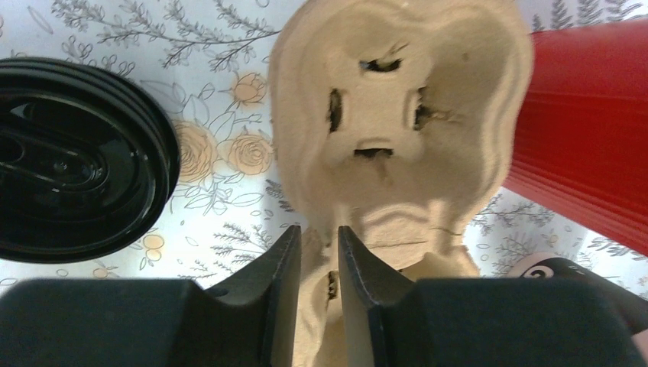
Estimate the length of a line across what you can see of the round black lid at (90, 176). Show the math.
Actual size ≈ 9.0 cm
Opposite edges: (90, 66), (90, 259)
Size in the image = 259 − 66 = 193 px
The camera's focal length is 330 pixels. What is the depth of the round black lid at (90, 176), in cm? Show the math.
Depth = focal length × actual size ÷ size in the image = 330 × 9.0 ÷ 193 = 15.4 cm
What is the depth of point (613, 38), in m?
0.15
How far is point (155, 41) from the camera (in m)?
0.18
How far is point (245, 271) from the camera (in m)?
0.09
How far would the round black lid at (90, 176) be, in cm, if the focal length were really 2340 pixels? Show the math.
Depth = focal length × actual size ÷ size in the image = 2340 × 9.0 ÷ 193 = 109.1 cm
